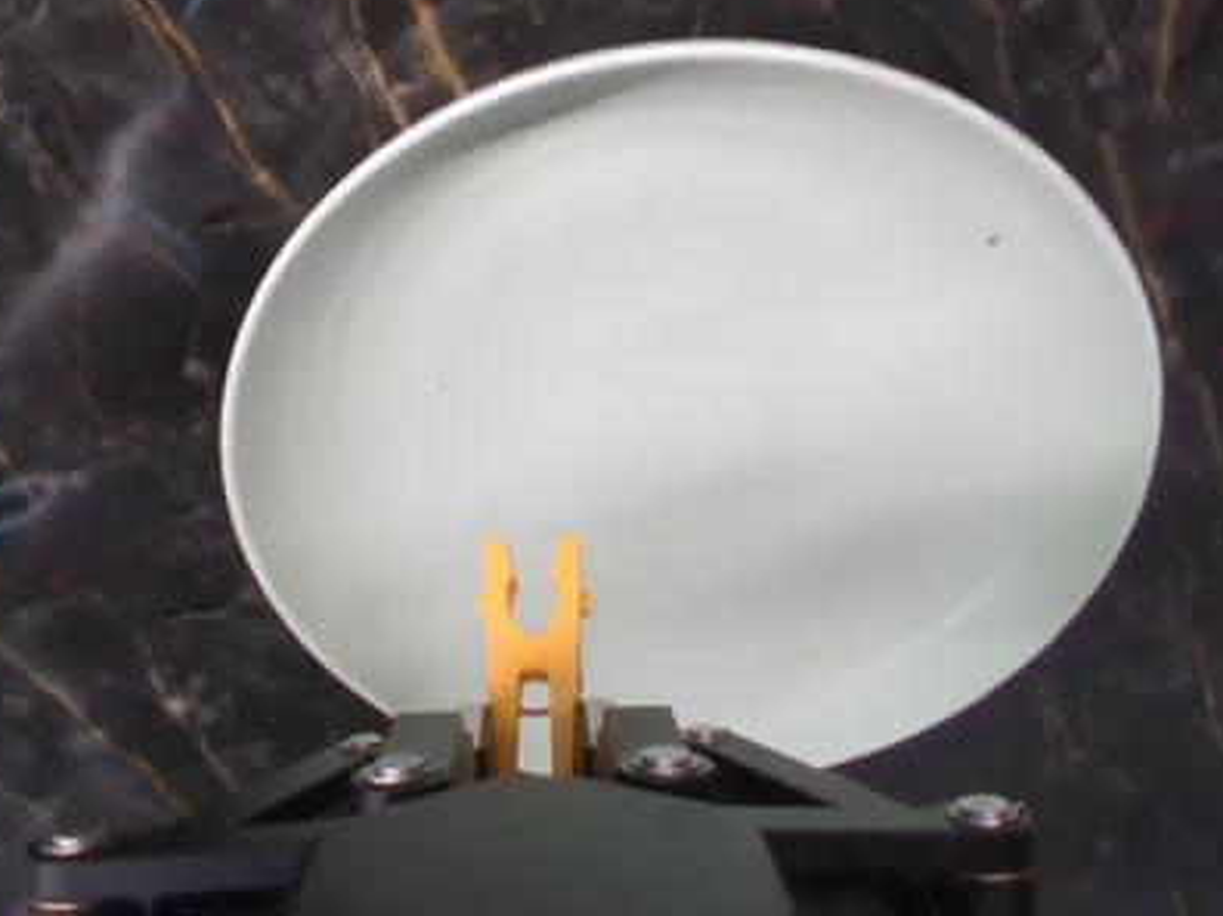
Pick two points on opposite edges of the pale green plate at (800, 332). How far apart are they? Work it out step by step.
Physical size ≈ 19.1 cm
Edges: (240, 334), (1156, 450)
Size in pixels = √((1156 − 240)² + (450 − 334)²) = 923 px
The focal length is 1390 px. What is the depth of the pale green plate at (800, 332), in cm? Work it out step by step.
Depth = focal length × physical size / size in pixels = 1390 × 19.1 / 923 = 28.8 cm
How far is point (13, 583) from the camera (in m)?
0.353
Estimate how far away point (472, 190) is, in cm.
28.6
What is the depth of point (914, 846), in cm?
11.8
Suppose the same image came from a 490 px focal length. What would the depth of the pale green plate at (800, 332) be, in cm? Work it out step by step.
Depth = focal length × physical size / size in pixels = 490 × 19.1 / 923 = 10.1 cm
